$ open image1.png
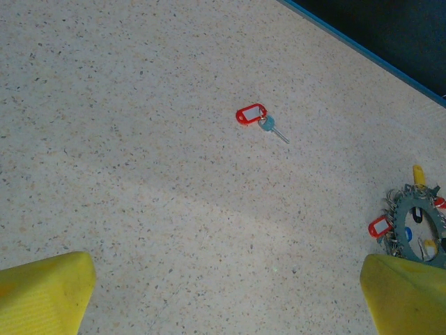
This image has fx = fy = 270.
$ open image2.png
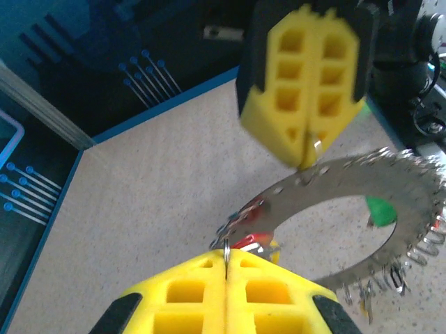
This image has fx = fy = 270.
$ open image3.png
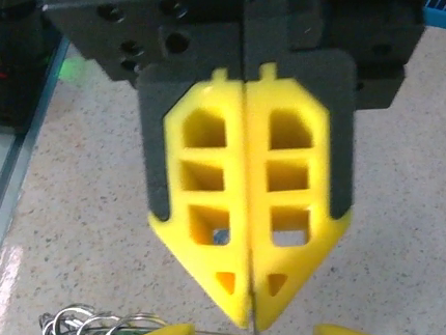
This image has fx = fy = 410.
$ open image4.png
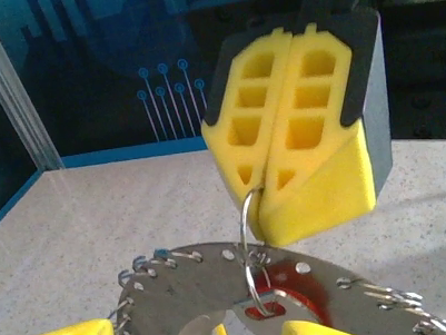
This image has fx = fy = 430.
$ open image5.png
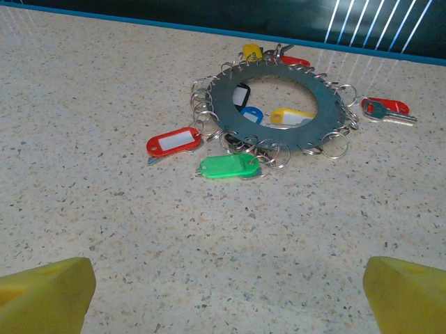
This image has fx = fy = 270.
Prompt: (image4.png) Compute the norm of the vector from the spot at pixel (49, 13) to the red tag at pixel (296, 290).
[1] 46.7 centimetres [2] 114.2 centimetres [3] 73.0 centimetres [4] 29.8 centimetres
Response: [3] 73.0 centimetres

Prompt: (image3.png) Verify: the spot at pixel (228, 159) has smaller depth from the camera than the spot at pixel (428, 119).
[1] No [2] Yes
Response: [2] Yes

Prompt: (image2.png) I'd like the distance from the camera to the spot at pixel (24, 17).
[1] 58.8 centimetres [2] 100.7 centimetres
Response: [1] 58.8 centimetres

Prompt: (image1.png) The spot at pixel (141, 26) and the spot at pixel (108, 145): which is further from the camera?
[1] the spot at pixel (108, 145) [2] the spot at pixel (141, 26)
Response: [2] the spot at pixel (141, 26)

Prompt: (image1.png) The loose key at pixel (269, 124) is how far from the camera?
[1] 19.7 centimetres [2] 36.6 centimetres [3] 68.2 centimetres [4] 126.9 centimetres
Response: [2] 36.6 centimetres

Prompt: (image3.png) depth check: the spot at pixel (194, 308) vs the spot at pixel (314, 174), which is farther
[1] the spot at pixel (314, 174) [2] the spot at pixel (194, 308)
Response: [2] the spot at pixel (194, 308)

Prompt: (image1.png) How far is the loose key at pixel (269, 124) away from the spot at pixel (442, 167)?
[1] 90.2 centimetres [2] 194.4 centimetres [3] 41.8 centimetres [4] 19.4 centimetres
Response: [3] 41.8 centimetres

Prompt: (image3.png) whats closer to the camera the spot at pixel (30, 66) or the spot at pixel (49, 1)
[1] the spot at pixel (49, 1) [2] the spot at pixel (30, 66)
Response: [1] the spot at pixel (49, 1)

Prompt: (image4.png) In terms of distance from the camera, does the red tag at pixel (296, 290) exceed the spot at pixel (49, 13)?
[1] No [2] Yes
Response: [1] No

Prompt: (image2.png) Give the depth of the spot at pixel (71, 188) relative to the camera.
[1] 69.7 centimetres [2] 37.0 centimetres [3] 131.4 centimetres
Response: [1] 69.7 centimetres

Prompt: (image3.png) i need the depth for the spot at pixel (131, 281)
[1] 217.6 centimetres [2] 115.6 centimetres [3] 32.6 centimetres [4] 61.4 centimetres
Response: [3] 32.6 centimetres

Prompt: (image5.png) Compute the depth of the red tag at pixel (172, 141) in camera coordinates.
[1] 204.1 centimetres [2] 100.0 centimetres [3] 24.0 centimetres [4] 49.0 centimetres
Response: [3] 24.0 centimetres

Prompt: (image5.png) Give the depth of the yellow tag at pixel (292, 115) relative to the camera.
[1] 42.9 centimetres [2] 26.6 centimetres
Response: [2] 26.6 centimetres

